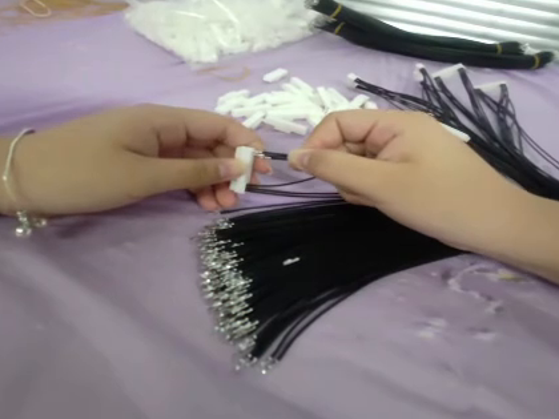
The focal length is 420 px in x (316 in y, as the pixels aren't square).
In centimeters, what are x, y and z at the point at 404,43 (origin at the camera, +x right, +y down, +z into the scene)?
(15.3, -26.6, 47.1)

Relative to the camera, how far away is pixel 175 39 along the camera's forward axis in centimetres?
36.4

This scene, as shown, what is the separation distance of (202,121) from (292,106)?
141 mm

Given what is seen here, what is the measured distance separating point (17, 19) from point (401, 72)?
16.00 inches

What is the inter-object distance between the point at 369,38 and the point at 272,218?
393 mm

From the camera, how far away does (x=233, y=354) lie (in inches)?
7.00

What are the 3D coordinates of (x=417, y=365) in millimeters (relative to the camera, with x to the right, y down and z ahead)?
(54, 79, 192)

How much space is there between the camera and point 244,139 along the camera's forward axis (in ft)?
0.681

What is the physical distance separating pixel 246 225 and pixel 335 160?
0.068 m

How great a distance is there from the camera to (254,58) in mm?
391

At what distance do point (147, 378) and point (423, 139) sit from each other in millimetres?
162

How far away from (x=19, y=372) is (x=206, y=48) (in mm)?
348

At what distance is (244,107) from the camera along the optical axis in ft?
1.007

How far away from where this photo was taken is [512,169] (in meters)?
0.311

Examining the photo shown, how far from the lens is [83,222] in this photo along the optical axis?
0.680ft

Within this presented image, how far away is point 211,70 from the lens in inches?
13.81

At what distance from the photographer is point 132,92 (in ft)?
0.961

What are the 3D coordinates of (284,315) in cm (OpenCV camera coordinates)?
(0.2, 5.5, 19.1)
